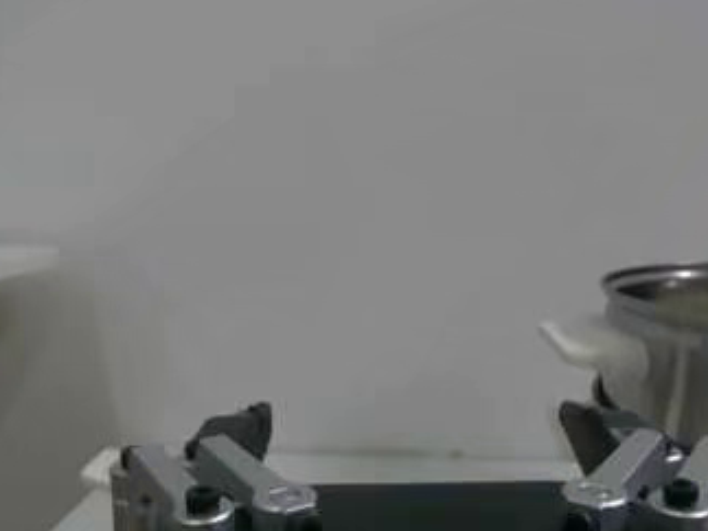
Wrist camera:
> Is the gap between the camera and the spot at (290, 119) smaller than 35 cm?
No
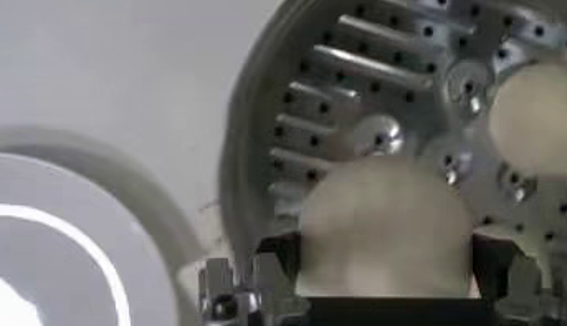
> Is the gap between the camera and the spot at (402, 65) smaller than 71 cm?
Yes
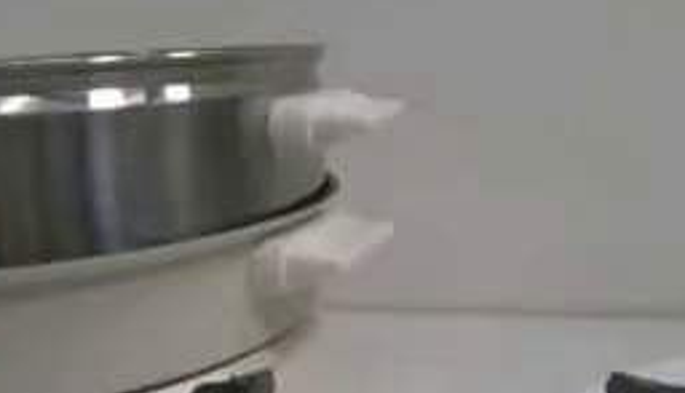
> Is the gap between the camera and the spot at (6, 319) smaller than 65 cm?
Yes
